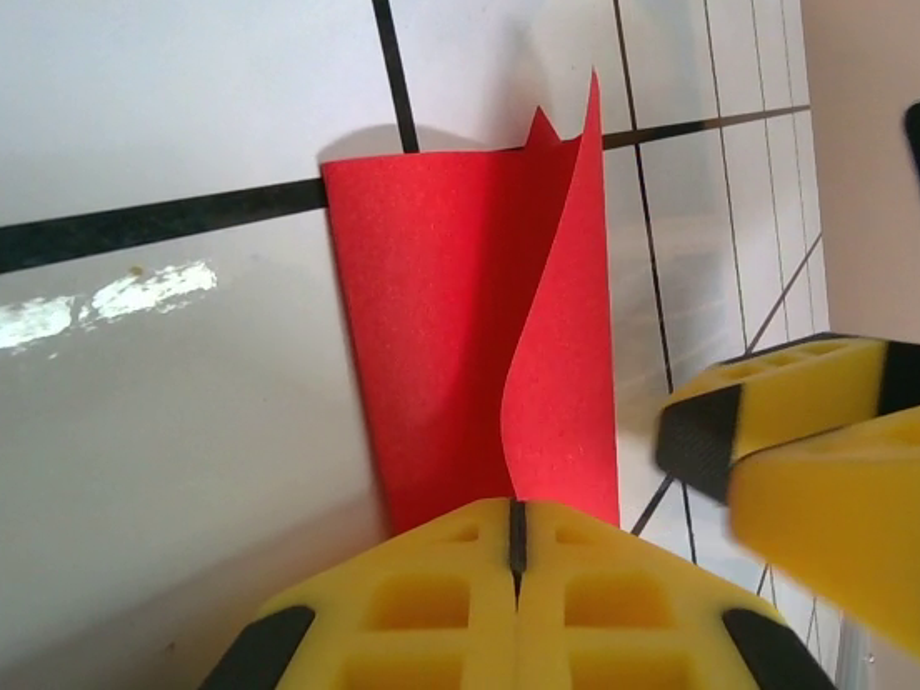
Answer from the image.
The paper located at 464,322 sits 0.109 meters from the camera.
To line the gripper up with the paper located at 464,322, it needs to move 0.009 meters left.
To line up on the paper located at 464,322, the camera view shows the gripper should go up.
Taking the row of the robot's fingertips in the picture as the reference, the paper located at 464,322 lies above it.
